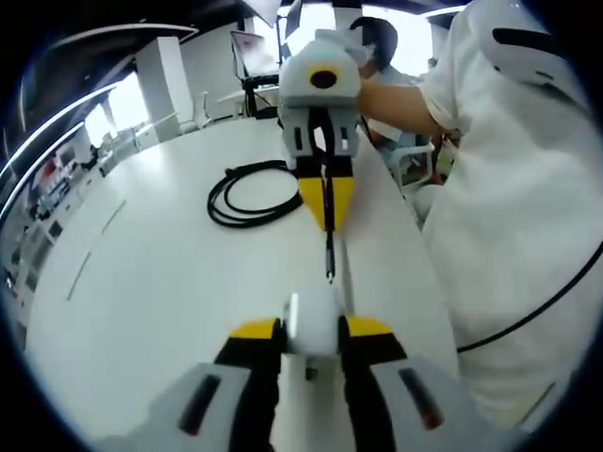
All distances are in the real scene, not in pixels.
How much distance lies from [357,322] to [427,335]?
74 millimetres

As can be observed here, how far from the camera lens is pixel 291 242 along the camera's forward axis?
197 millimetres

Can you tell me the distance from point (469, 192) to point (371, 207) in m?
0.12

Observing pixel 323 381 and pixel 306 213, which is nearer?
pixel 323 381

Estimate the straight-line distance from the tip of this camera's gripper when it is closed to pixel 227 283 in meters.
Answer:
0.08

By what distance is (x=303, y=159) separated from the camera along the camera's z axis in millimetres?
174

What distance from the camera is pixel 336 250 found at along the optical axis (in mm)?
185

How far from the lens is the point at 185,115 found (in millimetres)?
2924

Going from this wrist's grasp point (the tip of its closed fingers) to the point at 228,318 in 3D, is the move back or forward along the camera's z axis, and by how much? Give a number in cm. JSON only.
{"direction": "forward", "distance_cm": 2.0}

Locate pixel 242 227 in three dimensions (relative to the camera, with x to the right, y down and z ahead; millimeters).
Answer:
(-72, 2, 217)

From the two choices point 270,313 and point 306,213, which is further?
point 306,213

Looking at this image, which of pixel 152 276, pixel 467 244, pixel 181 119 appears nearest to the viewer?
pixel 467 244

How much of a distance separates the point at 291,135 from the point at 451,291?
21.4 centimetres

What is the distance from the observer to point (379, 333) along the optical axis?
80 mm

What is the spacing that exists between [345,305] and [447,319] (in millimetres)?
90

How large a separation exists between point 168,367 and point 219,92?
14.030ft

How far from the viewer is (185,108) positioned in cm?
287.8

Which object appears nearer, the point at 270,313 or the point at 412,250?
the point at 270,313

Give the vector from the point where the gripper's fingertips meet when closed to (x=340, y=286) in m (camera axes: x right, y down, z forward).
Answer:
(0.031, 0.000, 0.034)

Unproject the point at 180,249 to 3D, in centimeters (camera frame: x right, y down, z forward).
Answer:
(-15.3, 2.9, 20.6)

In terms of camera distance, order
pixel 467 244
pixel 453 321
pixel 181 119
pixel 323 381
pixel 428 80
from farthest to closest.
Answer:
pixel 181 119, pixel 428 80, pixel 467 244, pixel 453 321, pixel 323 381

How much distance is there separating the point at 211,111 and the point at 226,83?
0.65 metres

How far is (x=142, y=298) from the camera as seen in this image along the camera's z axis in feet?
0.51

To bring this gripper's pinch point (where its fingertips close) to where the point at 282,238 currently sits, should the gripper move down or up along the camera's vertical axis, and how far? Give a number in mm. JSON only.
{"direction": "up", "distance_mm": 37}

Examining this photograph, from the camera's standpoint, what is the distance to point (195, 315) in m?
0.15

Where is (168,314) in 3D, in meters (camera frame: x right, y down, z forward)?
(-0.135, 0.087, 0.146)

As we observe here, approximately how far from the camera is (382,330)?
8.3 cm
